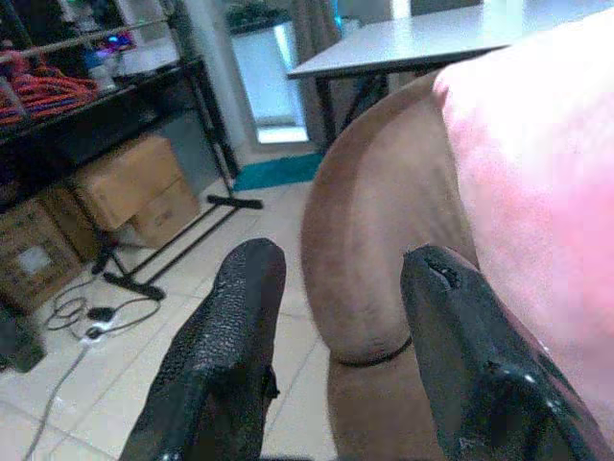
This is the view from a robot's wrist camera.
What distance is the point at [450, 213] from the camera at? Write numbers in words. twenty-seven inches
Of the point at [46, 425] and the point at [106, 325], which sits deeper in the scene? the point at [106, 325]
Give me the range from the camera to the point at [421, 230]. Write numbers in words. twenty-six inches
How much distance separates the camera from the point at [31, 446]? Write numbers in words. forty-three inches
